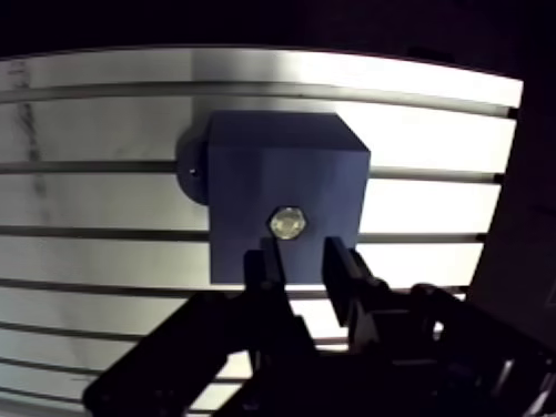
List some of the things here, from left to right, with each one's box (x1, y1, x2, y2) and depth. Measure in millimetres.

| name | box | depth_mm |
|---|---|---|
| blue box | [208, 111, 371, 284] | 189 |
| metal hex nut | [269, 207, 306, 240] | 200 |

